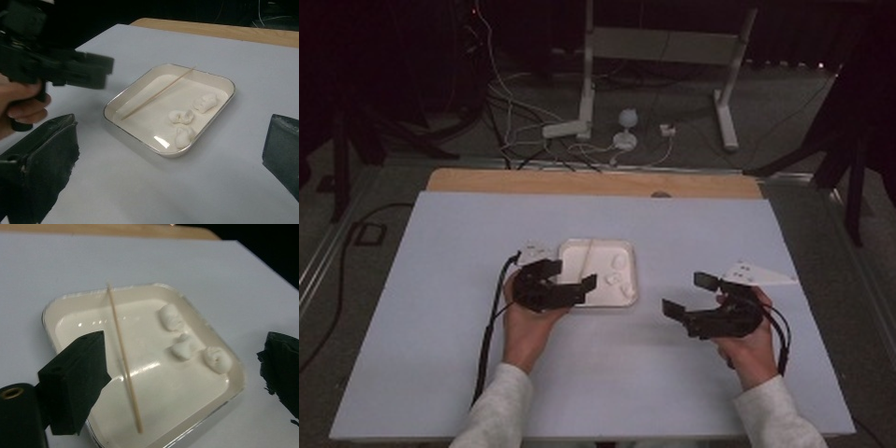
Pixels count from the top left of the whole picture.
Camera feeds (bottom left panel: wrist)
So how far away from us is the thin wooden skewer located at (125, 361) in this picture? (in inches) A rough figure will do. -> Depth: 7 inches.
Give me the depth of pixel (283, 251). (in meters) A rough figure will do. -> It's about 0.58 meters away.
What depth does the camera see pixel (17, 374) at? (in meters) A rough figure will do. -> Estimated at 0.15 meters.
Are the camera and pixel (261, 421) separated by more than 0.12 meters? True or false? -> True
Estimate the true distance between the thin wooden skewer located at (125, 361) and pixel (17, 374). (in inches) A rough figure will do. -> Best guess: 3 inches.
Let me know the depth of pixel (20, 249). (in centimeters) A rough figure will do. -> The depth is 24 centimeters.
